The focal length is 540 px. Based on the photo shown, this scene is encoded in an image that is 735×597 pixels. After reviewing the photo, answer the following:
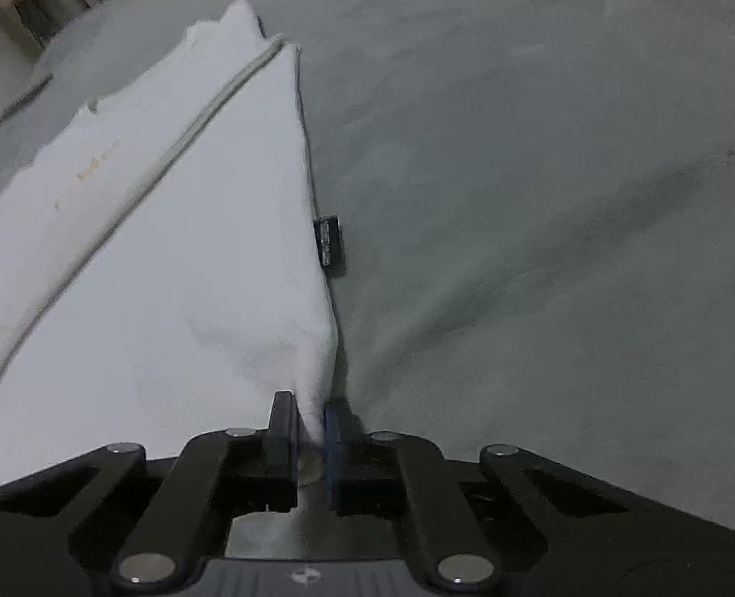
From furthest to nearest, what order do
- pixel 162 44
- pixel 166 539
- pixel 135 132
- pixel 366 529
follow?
pixel 162 44, pixel 135 132, pixel 366 529, pixel 166 539

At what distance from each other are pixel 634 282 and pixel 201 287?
0.584ft

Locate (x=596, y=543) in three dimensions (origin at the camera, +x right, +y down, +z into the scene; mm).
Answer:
(30, 32, 61)

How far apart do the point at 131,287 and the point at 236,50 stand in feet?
0.776

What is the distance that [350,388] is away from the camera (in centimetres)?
17.5

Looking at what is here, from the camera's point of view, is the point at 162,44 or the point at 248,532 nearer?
the point at 248,532

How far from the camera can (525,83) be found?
0.228 meters

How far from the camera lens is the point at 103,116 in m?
0.489

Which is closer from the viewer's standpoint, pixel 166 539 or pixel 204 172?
pixel 166 539

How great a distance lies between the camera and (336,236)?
0.216m

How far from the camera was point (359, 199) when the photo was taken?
0.757 ft

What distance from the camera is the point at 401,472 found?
90 mm

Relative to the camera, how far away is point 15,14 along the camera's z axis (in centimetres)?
190.0

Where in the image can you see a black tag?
(328, 242)

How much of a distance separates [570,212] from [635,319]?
0.048 metres

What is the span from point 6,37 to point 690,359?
2.897 metres

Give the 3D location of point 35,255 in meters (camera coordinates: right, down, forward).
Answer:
(-0.253, -0.032, 0.358)

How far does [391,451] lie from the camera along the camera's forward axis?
3.95 inches
